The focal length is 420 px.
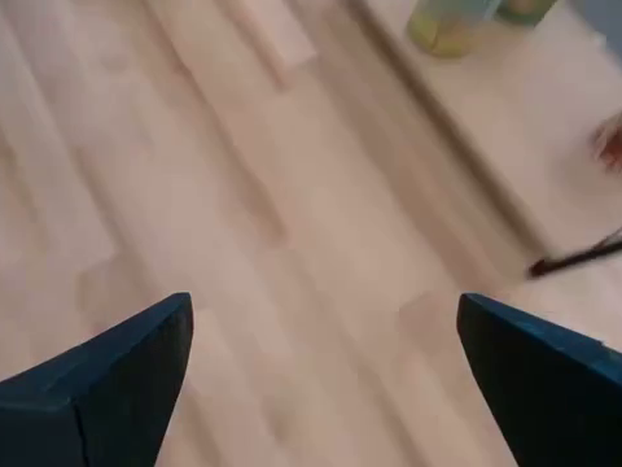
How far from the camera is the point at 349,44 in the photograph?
0.469 metres

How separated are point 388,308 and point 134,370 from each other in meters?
0.328

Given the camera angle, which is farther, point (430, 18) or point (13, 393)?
point (430, 18)

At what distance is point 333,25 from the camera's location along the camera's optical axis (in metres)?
0.475

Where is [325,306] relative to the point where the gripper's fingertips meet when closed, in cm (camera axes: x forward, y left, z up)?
(26.6, -0.7, -4.5)

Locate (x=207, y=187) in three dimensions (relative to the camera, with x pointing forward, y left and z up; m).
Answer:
(0.396, 0.097, 0.043)

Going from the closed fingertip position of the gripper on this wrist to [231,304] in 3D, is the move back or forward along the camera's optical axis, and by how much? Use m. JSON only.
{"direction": "forward", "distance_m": 0.256}

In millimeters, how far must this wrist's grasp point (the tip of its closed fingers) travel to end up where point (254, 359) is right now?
265

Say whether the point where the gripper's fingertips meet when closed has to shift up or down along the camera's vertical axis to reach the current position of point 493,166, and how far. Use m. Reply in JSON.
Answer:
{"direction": "up", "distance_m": 0.080}

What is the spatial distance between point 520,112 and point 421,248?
0.529ft

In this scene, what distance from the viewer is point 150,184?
1.279 ft

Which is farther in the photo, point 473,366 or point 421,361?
point 421,361

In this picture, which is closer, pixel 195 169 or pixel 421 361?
pixel 421 361

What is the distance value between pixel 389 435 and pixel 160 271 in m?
0.238

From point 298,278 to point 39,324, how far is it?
0.723 ft

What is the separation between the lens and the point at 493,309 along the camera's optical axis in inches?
3.76

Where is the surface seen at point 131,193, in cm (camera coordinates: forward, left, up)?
(38.5, 16.6, 3.6)

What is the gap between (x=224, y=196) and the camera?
0.396 metres

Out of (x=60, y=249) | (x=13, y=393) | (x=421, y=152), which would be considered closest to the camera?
(x=13, y=393)

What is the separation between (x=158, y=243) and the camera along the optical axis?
37.4cm

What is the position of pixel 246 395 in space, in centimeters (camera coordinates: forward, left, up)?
(34.5, 5.3, -13.2)

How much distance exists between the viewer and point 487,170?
0.396 m

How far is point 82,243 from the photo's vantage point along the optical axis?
0.365 m

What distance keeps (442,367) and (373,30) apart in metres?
0.363

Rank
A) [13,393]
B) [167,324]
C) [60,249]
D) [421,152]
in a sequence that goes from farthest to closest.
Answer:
[421,152] → [60,249] → [167,324] → [13,393]

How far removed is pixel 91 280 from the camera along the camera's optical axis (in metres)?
0.356

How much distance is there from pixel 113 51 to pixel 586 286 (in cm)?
52.6
